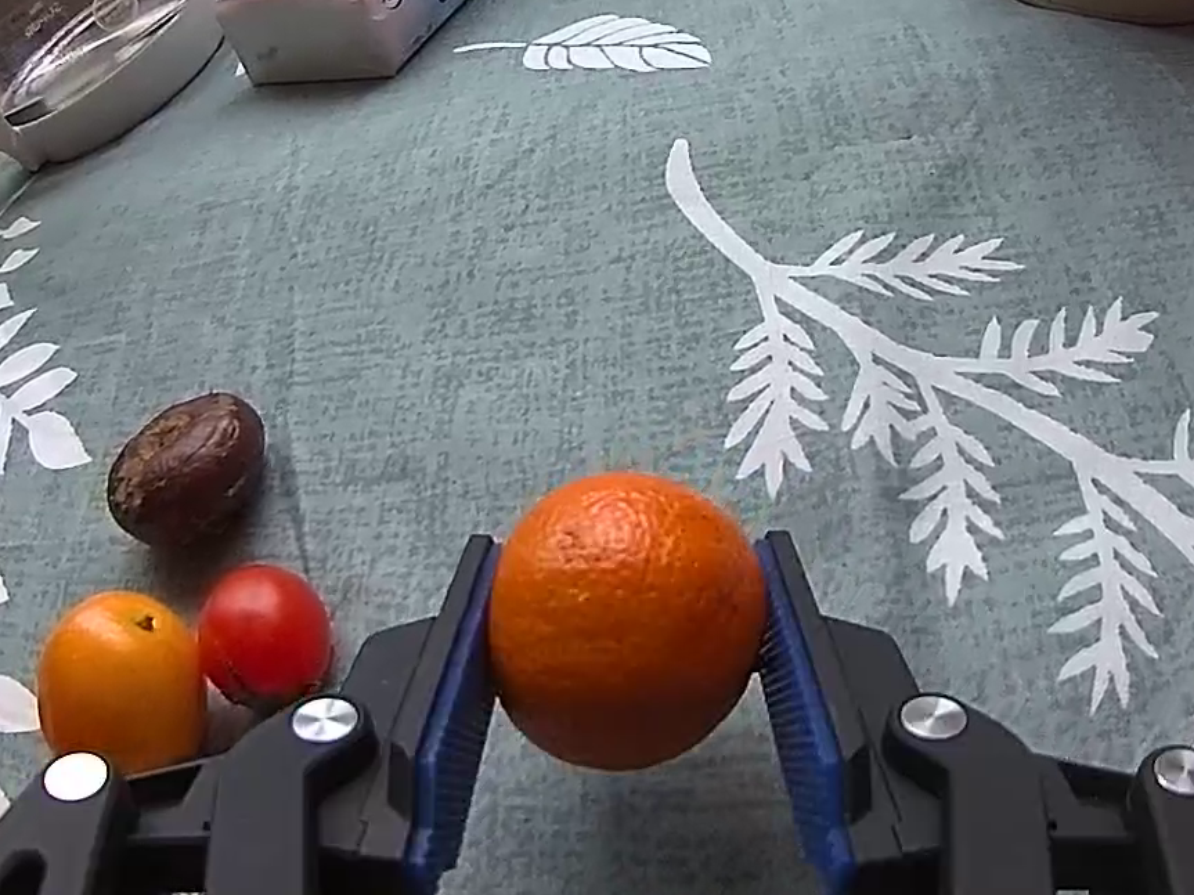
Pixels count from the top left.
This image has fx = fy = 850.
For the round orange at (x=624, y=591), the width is 3.3cm.
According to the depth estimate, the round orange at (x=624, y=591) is 9.3cm from the camera.
